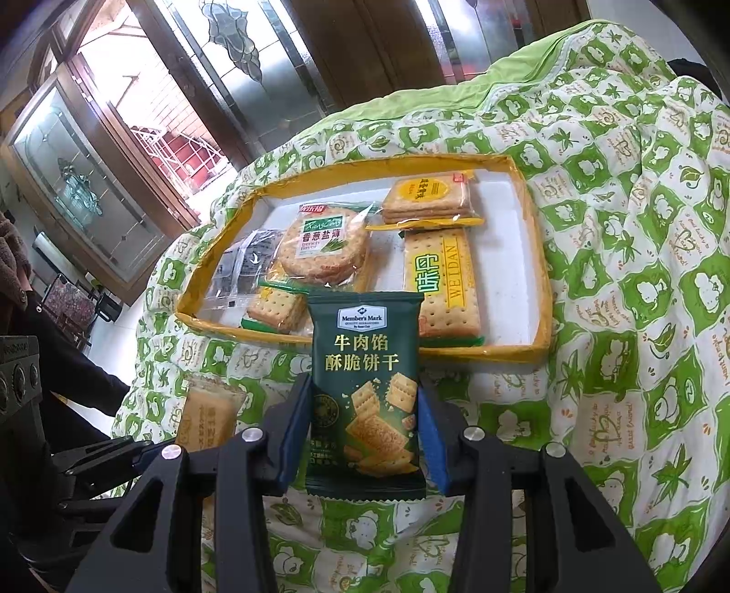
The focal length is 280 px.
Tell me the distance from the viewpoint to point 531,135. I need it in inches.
7.8

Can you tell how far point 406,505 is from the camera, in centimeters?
12.6

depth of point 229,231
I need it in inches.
11.3

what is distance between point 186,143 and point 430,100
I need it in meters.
4.087

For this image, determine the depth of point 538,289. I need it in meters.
0.131

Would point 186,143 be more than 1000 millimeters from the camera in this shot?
Yes.

